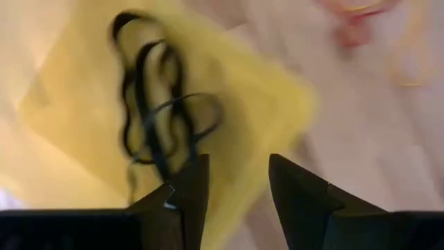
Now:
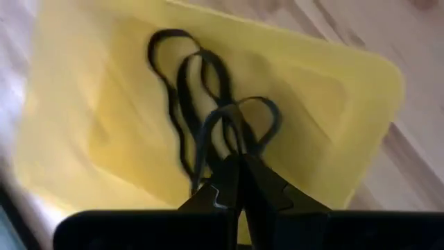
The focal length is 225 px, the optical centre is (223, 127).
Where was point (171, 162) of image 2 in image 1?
[113, 138]
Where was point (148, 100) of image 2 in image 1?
[103, 74]
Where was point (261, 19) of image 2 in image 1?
[224, 30]
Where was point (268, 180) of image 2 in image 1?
on the gripper
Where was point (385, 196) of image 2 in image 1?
hidden
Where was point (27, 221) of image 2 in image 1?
out of view
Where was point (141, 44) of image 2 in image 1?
[108, 19]
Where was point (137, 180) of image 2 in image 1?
[72, 150]
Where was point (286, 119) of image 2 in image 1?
[227, 120]
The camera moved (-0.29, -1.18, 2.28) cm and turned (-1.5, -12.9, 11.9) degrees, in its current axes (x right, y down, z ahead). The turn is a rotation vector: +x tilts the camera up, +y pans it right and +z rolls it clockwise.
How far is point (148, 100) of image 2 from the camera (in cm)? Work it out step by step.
Same point in image 1: (103, 74)
Lens distortion: small
Corrected for the turn = (103, 74) rotated by (1.5, 12.9, -11.9) degrees = (153, 92)
Parallax in y = 92 - 100 = -8 px, too small to triangulate
Depth ≈ 22.3 cm
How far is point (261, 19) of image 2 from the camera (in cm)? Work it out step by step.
Same point in image 1: (224, 30)
Lens distortion: small
Corrected for the turn = (224, 30) rotated by (1.5, 12.9, -11.9) degrees = (254, 18)
Parallax in x = 254 - 261 = -7 px, too small to triangulate
Depth ≈ 18.7 cm
